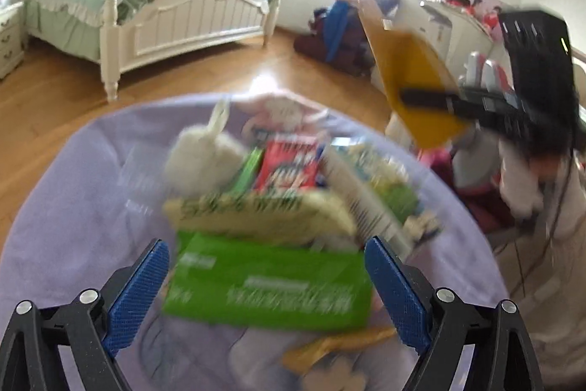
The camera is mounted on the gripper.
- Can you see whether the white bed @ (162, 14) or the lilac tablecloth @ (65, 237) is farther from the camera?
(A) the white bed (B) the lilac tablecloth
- (A) the white bed
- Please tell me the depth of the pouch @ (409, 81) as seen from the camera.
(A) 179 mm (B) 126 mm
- (A) 179 mm
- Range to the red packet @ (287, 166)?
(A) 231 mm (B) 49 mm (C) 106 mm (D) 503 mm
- (A) 231 mm
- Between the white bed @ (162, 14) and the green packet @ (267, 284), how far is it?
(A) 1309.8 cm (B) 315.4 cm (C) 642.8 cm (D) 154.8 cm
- (D) 154.8 cm
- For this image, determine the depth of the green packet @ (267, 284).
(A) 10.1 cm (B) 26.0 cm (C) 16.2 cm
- (C) 16.2 cm
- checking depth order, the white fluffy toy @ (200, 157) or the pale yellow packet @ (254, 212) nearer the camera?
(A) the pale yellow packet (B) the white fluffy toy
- (A) the pale yellow packet
